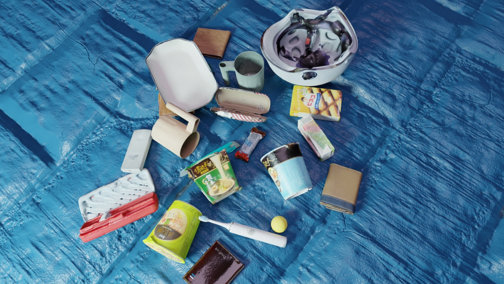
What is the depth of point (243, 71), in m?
0.99
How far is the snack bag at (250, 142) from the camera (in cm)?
99.0
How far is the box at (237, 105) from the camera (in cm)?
101.1
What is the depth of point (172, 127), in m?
0.93
